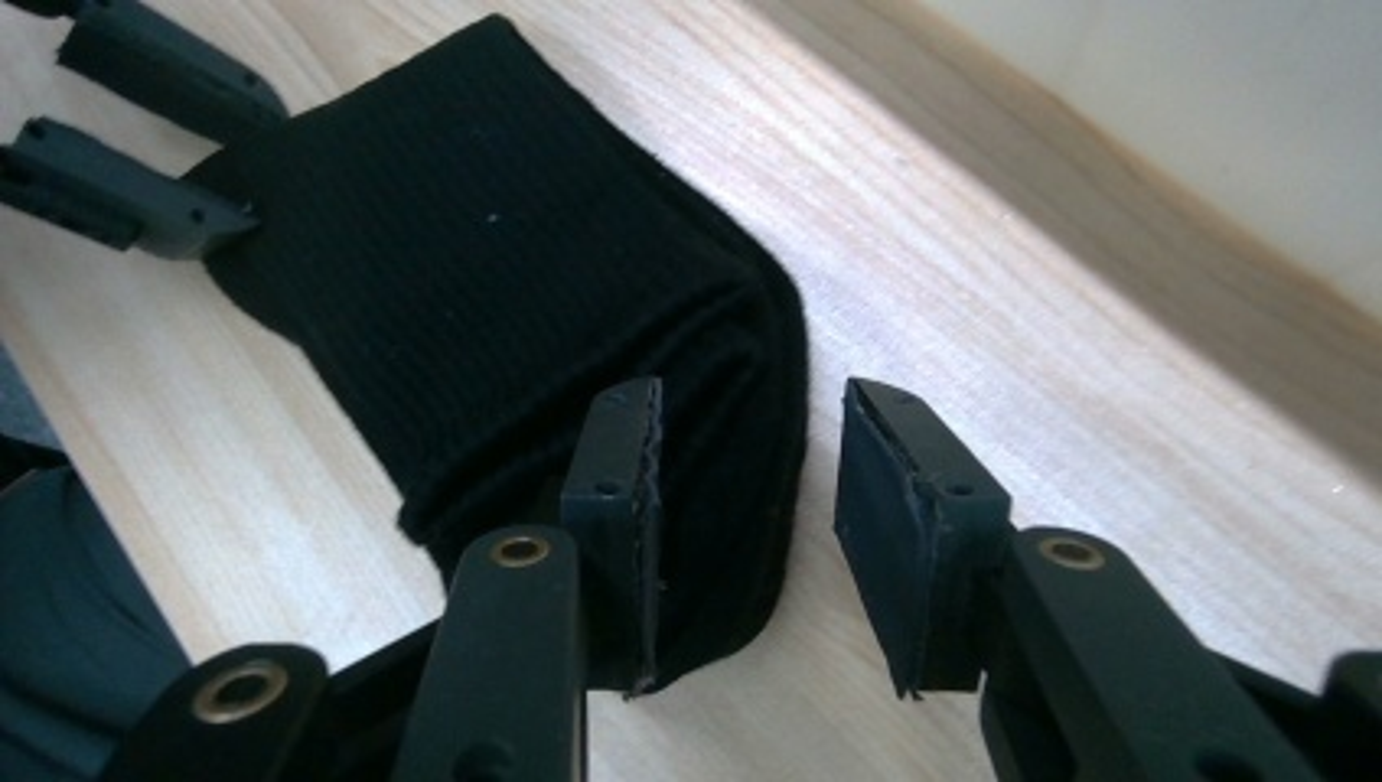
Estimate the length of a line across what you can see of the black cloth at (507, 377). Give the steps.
Physical size ≈ 8.8 cm
Opposite edges: (387, 468), (723, 215)
Size in the image = √((723 - 387)² + (468 - 215)²) = 421 px
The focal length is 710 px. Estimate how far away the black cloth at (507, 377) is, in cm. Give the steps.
Depth = focal length · physical size / size in the image = 710 · 8.8 / 421 = 14.8 cm
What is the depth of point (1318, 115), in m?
0.10
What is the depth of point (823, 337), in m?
0.15
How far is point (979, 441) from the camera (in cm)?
13.5
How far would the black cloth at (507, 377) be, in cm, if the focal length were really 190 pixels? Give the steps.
Depth = focal length · physical size / size in the image = 190 · 8.8 / 421 = 4.0 cm
